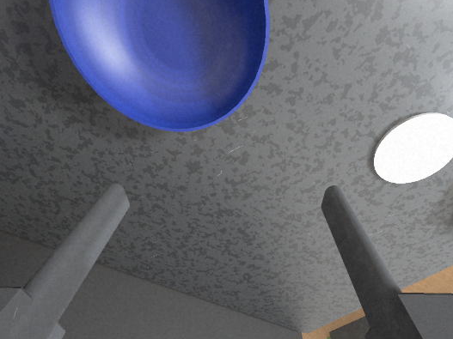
From the tips of the fingers, how far forward along the approach axis is the bowl at [162, 19], in m? 0.150
In which direction and by how much should the end effector translate sideways to align with the bowl at [162, 19], in m? Positive means right. -0.065
Do we move right or left to line up with the coaster at [417, 148]? right
am I lined up on pixel [171, 92] to within 0.03 m
(Y/N) N
quick check: pixel [315, 243] left or right of the tool tip right
